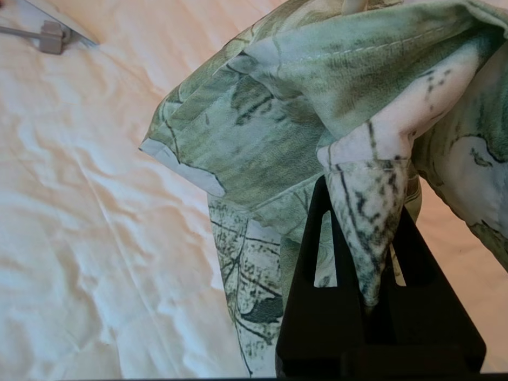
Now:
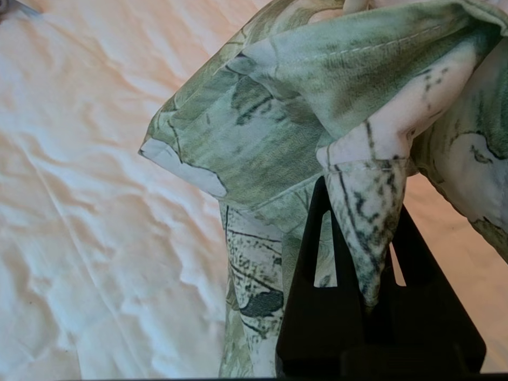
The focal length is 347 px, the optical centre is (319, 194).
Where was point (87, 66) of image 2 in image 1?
[135, 91]
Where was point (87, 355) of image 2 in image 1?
[126, 350]
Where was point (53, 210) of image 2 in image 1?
[101, 217]
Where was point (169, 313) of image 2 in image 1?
[200, 315]
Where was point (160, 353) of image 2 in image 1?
[191, 351]
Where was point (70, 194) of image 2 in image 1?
[117, 203]
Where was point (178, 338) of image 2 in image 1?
[208, 339]
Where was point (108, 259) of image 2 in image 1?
[147, 263]
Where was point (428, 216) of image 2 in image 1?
[437, 239]
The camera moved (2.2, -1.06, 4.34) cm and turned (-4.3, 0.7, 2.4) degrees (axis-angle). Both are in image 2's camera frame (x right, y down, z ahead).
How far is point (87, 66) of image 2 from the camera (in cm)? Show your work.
Same point in image 1: (135, 91)
Lens distortion: small
Without the rotation = (135, 91) rotated by (4.3, -0.7, -2.4) degrees = (120, 69)
Disparity in x = 120 − 87 = 33 px
Pixels from centre = 120 − 319 = -199 px
Depth = (focal length × move right − pixels from centre × move ahead) / disparity = (347 × 2.2 − (-199) × 4.34) / 33 = (763.4 − (-863.66)) / 33 = 1627.06 / 33 = 49.3 cm
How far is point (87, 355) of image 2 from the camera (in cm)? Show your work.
Same point in image 1: (126, 350)
Lens distortion: small
Without the rotation = (126, 350) rotated by (4.3, -0.7, -2.4) degrees = (133, 328)
Disparity in x = 133 − 87 = 46 px
Pixels from centre = 133 − 319 = -186 px
Depth = (focal length × move right − pixels from centre × move ahead) / disparity = (347 × 2.2 − (-186) × 4.34) / 46 = (763.4 − (-807.24)) / 46 = 1570.64 / 46 = 34.1 cm
